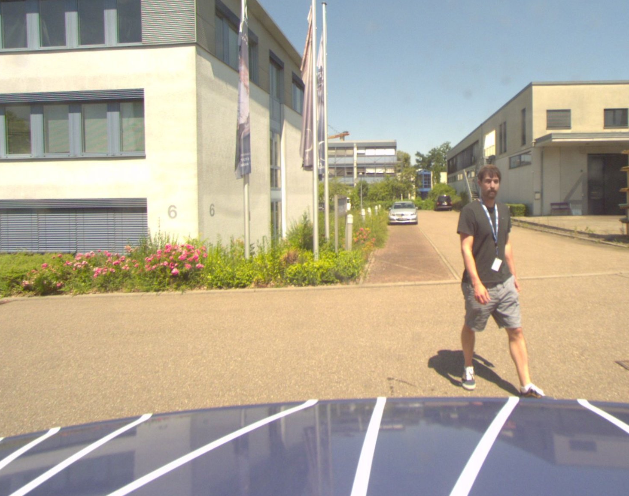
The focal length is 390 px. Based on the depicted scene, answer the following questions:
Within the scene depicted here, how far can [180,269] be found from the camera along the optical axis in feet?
27.3

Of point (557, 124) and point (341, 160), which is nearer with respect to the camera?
point (557, 124)

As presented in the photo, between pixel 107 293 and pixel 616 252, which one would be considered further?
pixel 616 252

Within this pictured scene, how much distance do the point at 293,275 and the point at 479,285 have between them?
17.6ft

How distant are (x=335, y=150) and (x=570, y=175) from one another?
4526cm

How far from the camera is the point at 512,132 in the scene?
1110 inches

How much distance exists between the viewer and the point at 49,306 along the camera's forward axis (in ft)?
28.0

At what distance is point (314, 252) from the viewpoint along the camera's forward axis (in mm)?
8471

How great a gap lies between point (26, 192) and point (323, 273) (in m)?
10.6

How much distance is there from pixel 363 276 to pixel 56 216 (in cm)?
1006

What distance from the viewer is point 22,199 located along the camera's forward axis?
1343cm

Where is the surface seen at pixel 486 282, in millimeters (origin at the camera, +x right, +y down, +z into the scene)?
(1356, 276, 2915)

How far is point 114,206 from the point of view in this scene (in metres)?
12.7

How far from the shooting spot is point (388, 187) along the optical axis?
4824cm

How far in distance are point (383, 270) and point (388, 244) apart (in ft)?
15.7

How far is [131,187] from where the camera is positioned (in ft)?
40.9

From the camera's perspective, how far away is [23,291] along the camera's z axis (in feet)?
28.1

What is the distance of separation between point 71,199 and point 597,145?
2764 cm

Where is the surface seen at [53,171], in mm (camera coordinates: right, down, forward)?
(-7574, -2374, 13051)

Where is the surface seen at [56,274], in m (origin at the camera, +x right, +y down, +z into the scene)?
(-5.11, 0.46, 9.17)

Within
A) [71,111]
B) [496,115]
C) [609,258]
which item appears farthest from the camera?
[496,115]

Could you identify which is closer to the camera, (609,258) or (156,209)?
(609,258)

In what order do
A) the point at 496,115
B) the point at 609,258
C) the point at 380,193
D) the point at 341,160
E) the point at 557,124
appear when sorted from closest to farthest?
the point at 609,258, the point at 557,124, the point at 496,115, the point at 380,193, the point at 341,160
